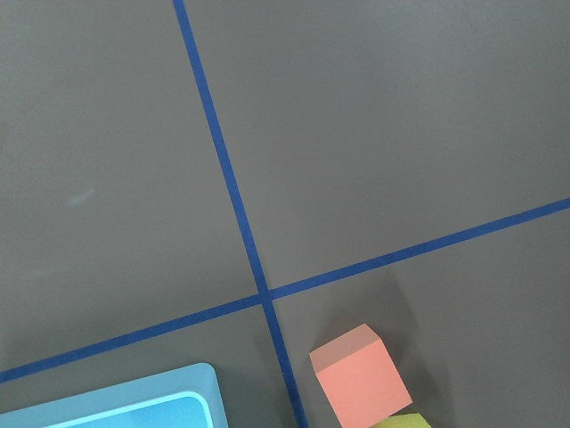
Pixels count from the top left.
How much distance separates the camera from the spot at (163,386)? roughly 0.345 m
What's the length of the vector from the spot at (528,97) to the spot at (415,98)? roughly 0.119 m
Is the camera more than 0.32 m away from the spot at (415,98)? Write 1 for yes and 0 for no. 1
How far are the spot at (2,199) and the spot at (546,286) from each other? roughly 0.544 m
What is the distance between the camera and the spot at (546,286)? roughly 0.419 m
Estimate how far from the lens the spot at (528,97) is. roughly 0.423 m
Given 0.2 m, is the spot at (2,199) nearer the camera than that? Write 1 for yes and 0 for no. 0
